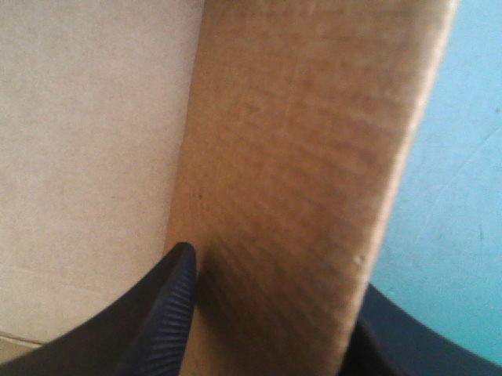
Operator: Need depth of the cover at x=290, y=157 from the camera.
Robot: About 3.4 inches.
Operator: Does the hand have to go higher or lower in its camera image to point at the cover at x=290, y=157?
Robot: Up.
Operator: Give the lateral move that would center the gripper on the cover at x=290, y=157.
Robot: 0.3 inches right.
